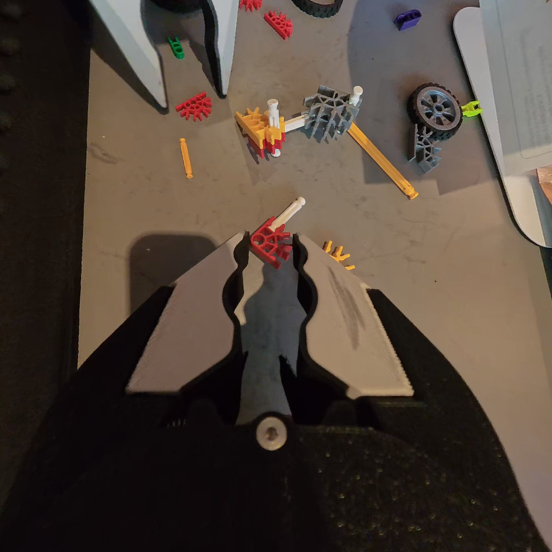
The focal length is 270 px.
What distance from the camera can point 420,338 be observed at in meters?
0.078

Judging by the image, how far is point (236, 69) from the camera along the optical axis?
0.178m

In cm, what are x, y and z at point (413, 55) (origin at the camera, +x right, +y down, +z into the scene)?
(11.4, -18.3, 21.3)

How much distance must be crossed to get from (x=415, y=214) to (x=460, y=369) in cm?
10.6

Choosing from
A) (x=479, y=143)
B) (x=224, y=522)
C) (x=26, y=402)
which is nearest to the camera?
(x=224, y=522)

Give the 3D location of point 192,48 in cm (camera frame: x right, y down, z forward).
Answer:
(-5.6, -15.5, 17.3)

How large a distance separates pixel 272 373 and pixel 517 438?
0.164 m

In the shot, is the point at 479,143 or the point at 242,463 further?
the point at 479,143

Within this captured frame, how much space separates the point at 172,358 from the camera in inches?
2.80

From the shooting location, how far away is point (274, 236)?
152 mm

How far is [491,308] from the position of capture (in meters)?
0.188

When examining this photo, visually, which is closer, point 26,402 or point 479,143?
point 26,402

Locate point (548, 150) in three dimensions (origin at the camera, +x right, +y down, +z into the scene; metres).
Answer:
(0.144, -0.066, 0.138)

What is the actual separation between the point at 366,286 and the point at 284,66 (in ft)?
0.593

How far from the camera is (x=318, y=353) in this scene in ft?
0.241

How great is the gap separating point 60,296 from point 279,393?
11.9 centimetres

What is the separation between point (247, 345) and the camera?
5.95 inches

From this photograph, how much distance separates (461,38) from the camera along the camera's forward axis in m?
0.222

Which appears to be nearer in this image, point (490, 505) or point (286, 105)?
point (490, 505)

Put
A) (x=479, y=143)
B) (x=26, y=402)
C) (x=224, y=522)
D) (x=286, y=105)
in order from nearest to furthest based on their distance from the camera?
(x=224, y=522), (x=26, y=402), (x=286, y=105), (x=479, y=143)

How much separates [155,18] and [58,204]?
148 millimetres

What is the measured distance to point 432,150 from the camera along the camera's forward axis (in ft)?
0.640

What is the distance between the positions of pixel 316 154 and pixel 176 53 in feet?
0.369
